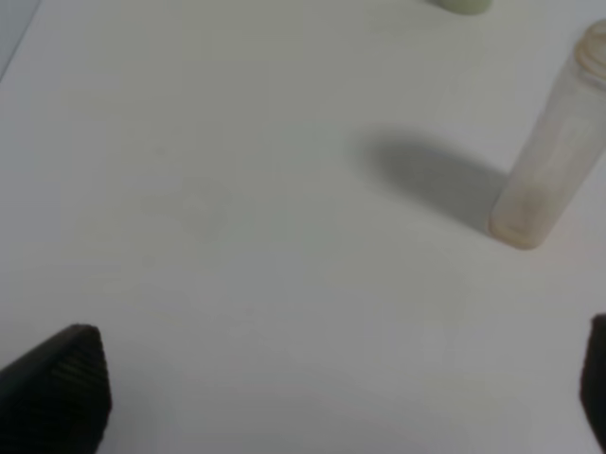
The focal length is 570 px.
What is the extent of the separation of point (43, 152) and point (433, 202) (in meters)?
0.287

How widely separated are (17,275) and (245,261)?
0.142 m

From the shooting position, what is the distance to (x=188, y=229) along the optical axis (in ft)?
1.290

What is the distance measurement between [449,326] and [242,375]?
0.133 m

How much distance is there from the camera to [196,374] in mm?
337

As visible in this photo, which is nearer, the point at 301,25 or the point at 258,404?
the point at 258,404

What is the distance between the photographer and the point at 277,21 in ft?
1.743

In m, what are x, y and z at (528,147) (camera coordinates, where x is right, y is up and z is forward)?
(0.134, 0.051, 0.352)

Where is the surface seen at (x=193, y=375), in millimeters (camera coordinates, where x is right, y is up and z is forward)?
(-67, -84, 336)

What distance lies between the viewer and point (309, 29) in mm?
527

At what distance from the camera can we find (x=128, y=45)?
0.497 metres

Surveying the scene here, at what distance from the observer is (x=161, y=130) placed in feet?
1.452

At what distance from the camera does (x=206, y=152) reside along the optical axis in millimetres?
433

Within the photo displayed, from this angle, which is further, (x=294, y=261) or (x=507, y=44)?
(x=507, y=44)

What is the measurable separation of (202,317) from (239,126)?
6.51 inches

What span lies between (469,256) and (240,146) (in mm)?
187

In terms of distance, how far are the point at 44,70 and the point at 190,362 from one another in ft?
0.939

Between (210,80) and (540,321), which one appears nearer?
(540,321)

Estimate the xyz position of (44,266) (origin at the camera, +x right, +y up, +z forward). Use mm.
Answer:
(-169, -23, 370)

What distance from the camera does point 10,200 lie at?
0.397 m

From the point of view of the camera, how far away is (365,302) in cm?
37.1
